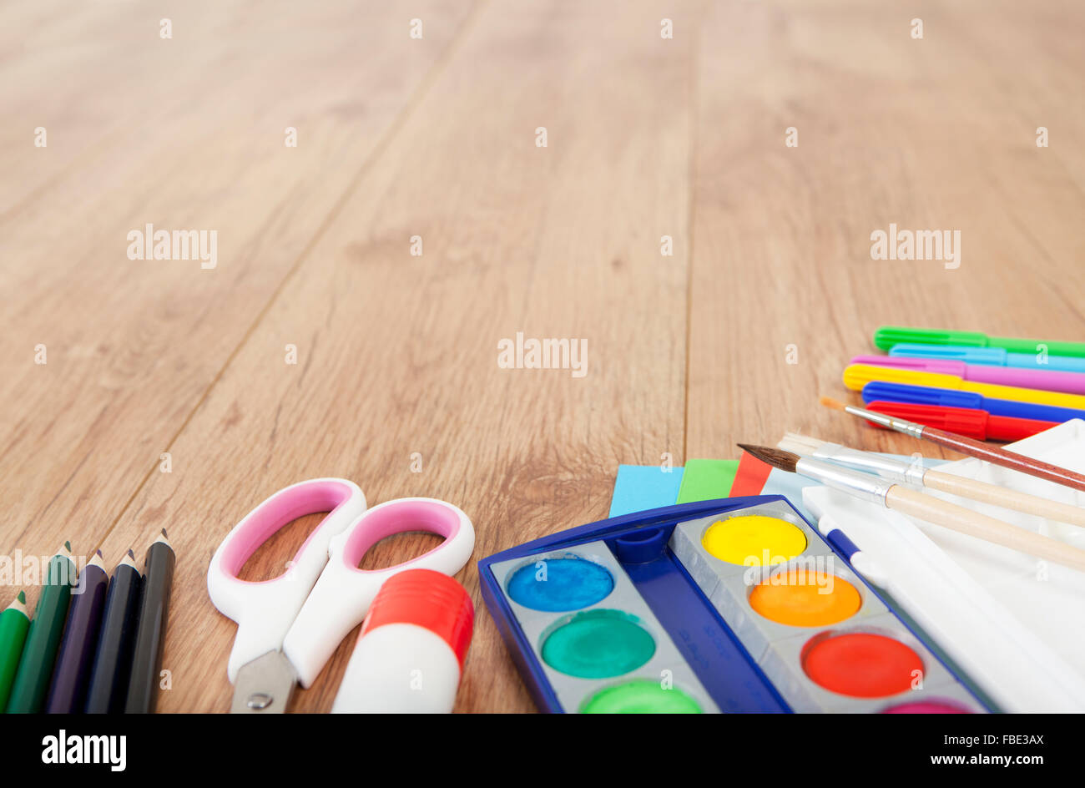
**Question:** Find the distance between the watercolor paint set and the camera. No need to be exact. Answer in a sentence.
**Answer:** The camera is separated from the watercolor paint set by 14 inches.

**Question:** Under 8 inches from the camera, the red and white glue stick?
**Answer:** No.

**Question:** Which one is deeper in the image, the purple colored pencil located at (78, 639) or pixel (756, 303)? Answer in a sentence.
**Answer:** Ranking pixel (756, 303) and the purple colored pencil located at (78, 639) by depth, the farther comes out as pixel (756, 303).

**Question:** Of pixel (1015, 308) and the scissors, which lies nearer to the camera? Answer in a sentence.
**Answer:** In the comparison between pixel (1015, 308) and the scissors, the closer to the camera is the scissors.

